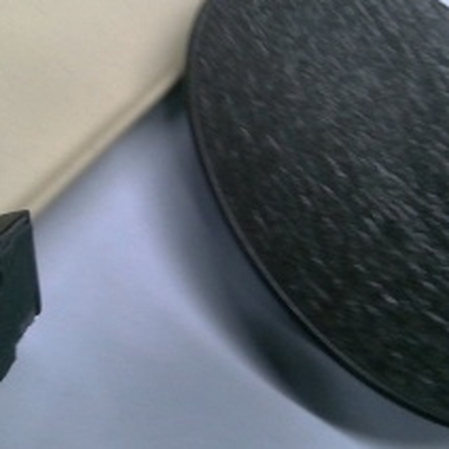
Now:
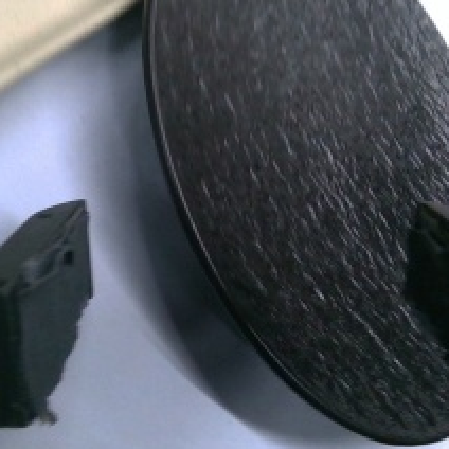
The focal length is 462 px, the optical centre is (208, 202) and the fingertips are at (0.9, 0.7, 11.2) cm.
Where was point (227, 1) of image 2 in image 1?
[257, 57]
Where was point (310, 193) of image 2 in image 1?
[366, 208]
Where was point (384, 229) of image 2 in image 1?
out of view
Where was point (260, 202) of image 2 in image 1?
[315, 222]
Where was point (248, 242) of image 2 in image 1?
[307, 258]
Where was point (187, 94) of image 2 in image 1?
[232, 142]
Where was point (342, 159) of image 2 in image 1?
[396, 172]
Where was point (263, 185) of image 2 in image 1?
[317, 207]
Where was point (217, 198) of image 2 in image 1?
[270, 224]
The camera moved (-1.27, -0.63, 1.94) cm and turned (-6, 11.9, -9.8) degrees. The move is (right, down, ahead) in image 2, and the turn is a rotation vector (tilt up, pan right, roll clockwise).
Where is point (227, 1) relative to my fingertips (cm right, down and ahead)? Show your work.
In image 1: (257, 57)
Lens distortion: small
Corrected for the turn = (257, 57) rotated by (6, -11.9, 9.8) degrees = (190, 6)
Shift in x = 190 - 227 = -37 px
Pixels from centre = 190 - 208 = -18 px
Depth = (focal length × move right - pixels from centre × move ahead) / shift = (462 × (-1.27) - (-18) × 1.94) / (-37) = (-586.74 - (-34.92)) / (-37) = -551.82 / (-37) = 14.9 cm
Right of the camera = (x - centre x) × depth / focal length = (227 - 208) × 14.9 / 462 = 0.6 cm
Down from the camera = (y - centre y) × depth / focal length = (1 - 202) × 14.9 / 462 = -6.5 cm
From the fingertips = (right, down, depth) - fingertips = (0.6, -6.5, 14.9) - (0.9, 0.7, 11.2) = (-0.3, -7.2, 3.7) cm
Is that point where the fingertips would close? no
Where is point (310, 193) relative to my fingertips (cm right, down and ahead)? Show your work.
In image 1: (366, 208)
Lens distortion: small
Corrected for the turn = (366, 208) rotated by (6, -11.9, 9.8) degrees = (266, 178)
Shift in x = 266 - 310 = -44 px
Pixels from centre = 266 - 208 = 58 px
Depth = (focal length × move right - pixels from centre × move ahead) / shift = (462 × (-1.27) - 58 × 1.94) / (-44) = (-586.74 - 112.52) / (-44) = -699.26 / (-44) = 15.9 cm
Right of the camera = (x - centre x) × depth / focal length = (310 - 208) × 15.9 / 462 = 3.5 cm
Down from the camera = (y - centre y) × depth / focal length = (193 - 202) × 15.9 / 462 = -0.3 cm
From the fingertips = (right, down, depth) - fingertips = (3.5, -0.3, 15.9) - (0.9, 0.7, 11.2) = (2.6, -1.0, 4.7) cm
Is that point where the fingertips would close? no
